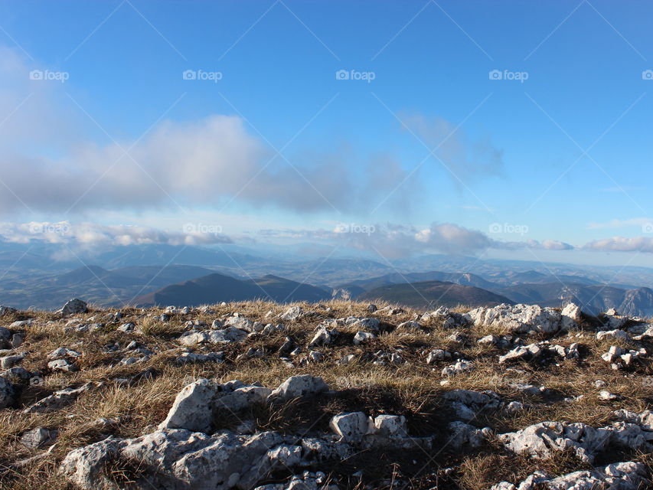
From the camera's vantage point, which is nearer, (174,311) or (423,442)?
(423,442)

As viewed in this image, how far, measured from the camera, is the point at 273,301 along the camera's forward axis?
691 inches

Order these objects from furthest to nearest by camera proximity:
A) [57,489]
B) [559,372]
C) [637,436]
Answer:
1. [559,372]
2. [637,436]
3. [57,489]

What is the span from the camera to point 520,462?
5.13m

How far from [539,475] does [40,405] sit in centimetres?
855

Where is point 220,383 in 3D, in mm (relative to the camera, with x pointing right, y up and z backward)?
(-1891, -2502, -6629)

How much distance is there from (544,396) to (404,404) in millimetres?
3147

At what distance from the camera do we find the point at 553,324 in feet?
37.9

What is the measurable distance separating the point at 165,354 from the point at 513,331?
10295 millimetres

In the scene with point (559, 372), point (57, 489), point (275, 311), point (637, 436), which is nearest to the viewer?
point (57, 489)

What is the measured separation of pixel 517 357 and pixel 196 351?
8794mm

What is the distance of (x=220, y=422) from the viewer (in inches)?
226

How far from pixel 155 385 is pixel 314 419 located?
304 cm

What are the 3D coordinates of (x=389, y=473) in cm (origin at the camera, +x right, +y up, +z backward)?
(87, -317, -503)

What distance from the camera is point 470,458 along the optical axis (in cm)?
525

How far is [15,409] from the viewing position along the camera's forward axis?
23.4ft

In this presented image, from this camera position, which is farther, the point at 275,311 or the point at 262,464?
the point at 275,311

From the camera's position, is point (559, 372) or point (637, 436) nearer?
point (637, 436)

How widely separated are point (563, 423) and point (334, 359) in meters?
5.47

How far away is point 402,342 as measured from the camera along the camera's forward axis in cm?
1064

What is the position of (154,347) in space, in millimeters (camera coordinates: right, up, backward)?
(-5018, -3042, -10929)

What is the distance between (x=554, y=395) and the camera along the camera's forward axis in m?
7.19

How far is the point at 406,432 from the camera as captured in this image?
18.8ft
